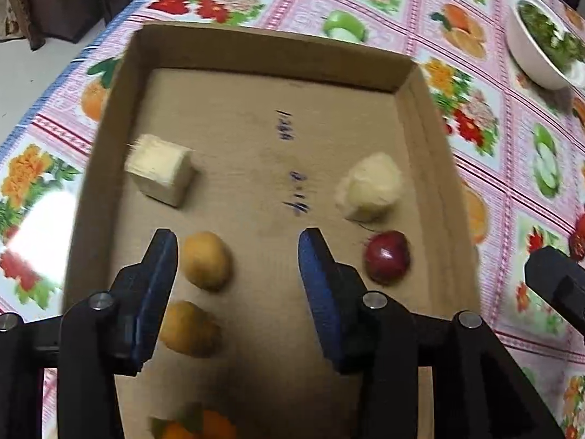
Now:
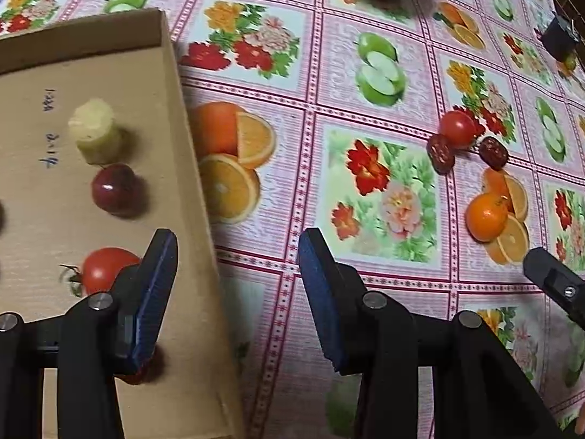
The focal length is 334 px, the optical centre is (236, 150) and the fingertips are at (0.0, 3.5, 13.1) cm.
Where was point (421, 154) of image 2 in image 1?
[564, 244]
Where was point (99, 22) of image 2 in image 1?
[356, 52]
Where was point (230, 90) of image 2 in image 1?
[456, 160]
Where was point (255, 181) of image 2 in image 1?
[477, 257]
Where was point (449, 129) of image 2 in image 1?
out of view
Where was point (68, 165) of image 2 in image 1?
[323, 216]
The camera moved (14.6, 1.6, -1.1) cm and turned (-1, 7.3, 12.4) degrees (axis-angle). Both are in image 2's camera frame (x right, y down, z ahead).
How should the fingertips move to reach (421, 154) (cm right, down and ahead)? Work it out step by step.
Match in image 1: (564, 244)
Lens distortion: too large to triangulate
Depth by eye ≈ 23.5 cm
Right of the camera ≈ 14.5 cm
Down from the camera ≈ 0.3 cm
From the fingertips = (right, down, depth) - fingertips = (14.5, 0.3, 23.5) - (0.0, 3.5, 13.1) = (14.5, -3.2, 10.4) cm
Is that point where the fingertips would close? no
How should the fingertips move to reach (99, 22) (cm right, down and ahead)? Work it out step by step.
Match in image 1: (356, 52)
Lens distortion: too large to triangulate
Depth by eye ≈ 23.3 cm
Right of the camera ≈ -10.8 cm
Down from the camera ≈ -10.1 cm
From the fingertips = (right, down, depth) - fingertips = (-10.8, -10.1, 23.3) - (0.0, 3.5, 13.1) = (-10.8, -13.6, 10.2) cm
Is that point where the fingertips would close? no
